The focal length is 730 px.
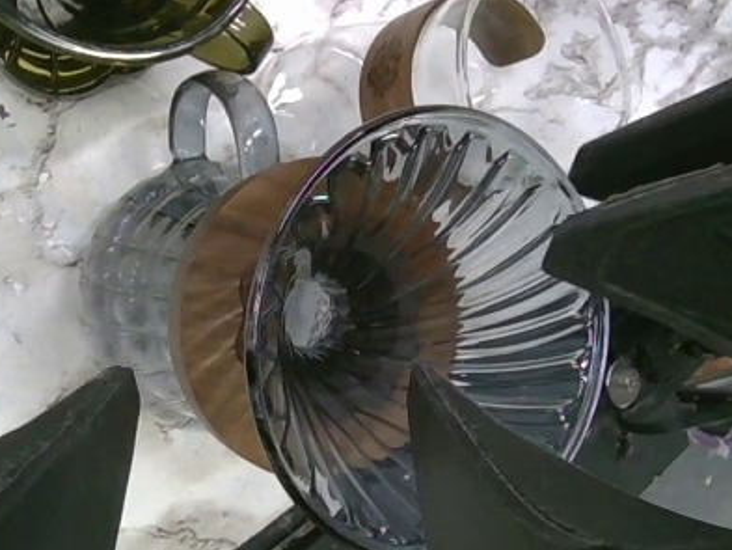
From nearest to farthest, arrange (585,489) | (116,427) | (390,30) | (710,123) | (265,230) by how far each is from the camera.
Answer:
(585,489) < (116,427) < (710,123) < (265,230) < (390,30)

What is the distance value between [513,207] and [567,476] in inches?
4.90

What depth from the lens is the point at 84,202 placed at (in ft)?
0.937

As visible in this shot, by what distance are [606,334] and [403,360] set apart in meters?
0.064

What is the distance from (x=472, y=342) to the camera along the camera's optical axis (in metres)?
0.233

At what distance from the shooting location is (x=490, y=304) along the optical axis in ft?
0.748

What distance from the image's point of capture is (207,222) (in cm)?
20.6

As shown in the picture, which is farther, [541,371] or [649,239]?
[541,371]

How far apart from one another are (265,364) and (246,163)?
9.5 centimetres

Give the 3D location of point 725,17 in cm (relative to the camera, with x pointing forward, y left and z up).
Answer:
(51.8, -24.4, 17.5)

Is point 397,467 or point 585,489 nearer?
point 585,489

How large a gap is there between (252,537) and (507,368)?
172mm

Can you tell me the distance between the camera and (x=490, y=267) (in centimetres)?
22.4

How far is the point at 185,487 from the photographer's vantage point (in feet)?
1.022

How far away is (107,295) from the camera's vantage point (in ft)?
0.867

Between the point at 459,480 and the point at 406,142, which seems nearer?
the point at 459,480

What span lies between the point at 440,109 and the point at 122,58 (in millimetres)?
102

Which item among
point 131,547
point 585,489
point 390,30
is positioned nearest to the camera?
point 585,489

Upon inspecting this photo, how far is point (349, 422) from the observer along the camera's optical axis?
8.62 inches

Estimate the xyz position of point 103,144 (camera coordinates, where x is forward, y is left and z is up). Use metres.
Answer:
(0.289, 0.106, 0.053)

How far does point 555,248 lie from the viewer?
16.8 cm

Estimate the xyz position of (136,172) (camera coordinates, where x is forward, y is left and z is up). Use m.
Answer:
(0.297, 0.095, 0.043)

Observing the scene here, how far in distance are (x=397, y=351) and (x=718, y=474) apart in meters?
0.385
